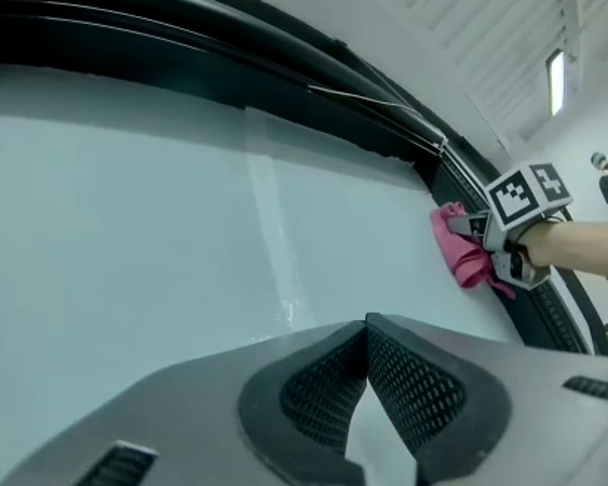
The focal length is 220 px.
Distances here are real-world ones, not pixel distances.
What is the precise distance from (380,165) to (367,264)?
0.849 ft

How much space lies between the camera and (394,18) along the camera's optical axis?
799 millimetres

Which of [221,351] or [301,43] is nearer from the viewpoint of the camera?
[221,351]

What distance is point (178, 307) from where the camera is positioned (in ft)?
0.42

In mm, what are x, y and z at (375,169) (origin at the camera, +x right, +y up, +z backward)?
(124, 131, -369)

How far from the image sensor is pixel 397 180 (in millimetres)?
391

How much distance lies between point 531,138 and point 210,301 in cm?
367.5

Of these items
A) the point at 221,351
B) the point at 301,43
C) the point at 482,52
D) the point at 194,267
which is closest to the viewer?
the point at 221,351

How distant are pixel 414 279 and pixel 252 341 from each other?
0.19 metres

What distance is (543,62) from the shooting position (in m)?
0.92

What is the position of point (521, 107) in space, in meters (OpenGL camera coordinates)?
(2.494, 1.576, -1.510)

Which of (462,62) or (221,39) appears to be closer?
(221,39)

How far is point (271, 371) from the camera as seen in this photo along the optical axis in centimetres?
7.2

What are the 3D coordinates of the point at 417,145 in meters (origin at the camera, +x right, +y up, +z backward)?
(0.239, 0.209, -0.406)

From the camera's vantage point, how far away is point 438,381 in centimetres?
6.0

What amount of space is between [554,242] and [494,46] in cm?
214.6

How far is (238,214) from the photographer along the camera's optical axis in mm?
187

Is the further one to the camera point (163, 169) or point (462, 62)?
point (462, 62)

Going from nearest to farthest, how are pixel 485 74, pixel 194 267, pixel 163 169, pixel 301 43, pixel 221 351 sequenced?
pixel 221 351 < pixel 194 267 < pixel 163 169 < pixel 301 43 < pixel 485 74

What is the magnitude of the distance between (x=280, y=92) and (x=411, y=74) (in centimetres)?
148.8

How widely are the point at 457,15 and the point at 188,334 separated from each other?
6.549ft

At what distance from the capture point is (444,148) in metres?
0.43

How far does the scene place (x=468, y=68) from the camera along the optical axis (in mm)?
1167
